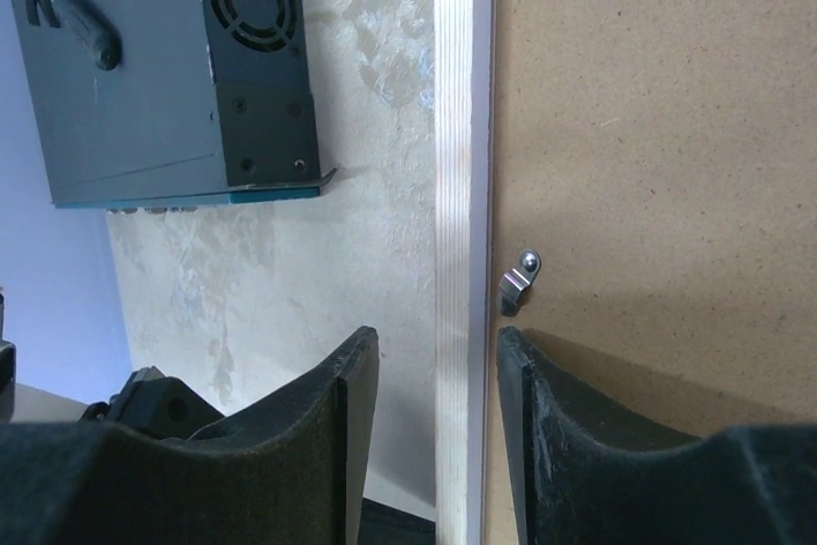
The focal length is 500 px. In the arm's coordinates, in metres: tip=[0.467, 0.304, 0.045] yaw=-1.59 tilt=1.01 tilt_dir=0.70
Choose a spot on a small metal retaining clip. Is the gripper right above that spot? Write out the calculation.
Small metal retaining clip: at (515, 283)
Spot straight below the gripper: (462, 329)
Offset right in the image ≈ 0.015 m
Offset up in the image ≈ 0.015 m
Image right, in the arm's axes = (cos(yaw), sin(yaw)) = (cos(-1.59), sin(-1.59)) = (-0.019, -1.000)
Image up, in the arm's axes = (-sin(yaw), cos(yaw)) = (1.000, -0.019)
Move = offset right * image right + offset up * image up = 0.015 * (-0.019, -1.000) + 0.015 * (1.000, -0.019) = (0.015, -0.015) m
Goal = tip + move = (0.467, 0.304) + (0.015, -0.015) = (0.482, 0.289) m
Distance to move = sqrt(0.015^2 + (-0.015)^2) = 0.021 m
Lined up (within 0.02 m)? 0.021 >= 0.02, so no
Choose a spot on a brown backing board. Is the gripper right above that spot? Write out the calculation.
Brown backing board: at (706, 173)
Spot straight below the gripper: (462, 329)
Offset right in the image ≈ 0.064 m
Offset up in the image ≈ 0.047 m
Image right, in the arm's axes = (cos(yaw), sin(yaw)) = (cos(-1.59), sin(-1.59)) = (-0.019, -1.000)
Image up, in the arm's axes = (-sin(yaw), cos(yaw)) = (1.000, -0.019)
Move = offset right * image right + offset up * image up = 0.064 * (-0.019, -1.000) + 0.047 * (1.000, -0.019) = (0.046, -0.065) m
Goal = tip + move = (0.467, 0.304) + (0.046, -0.065) = (0.513, 0.239) m
Distance to move = sqrt(0.046^2 + (-0.065)^2) = 0.080 m
Lined up (within 0.02 m)? 0.080 >= 0.02, so no
